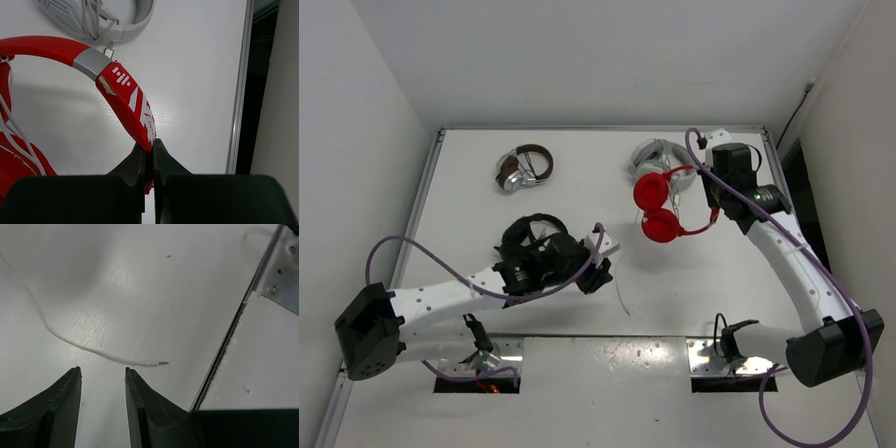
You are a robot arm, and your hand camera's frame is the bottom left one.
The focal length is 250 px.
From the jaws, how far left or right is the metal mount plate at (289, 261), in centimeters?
right: 24.0 cm

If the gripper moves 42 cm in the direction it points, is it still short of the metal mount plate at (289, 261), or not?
no

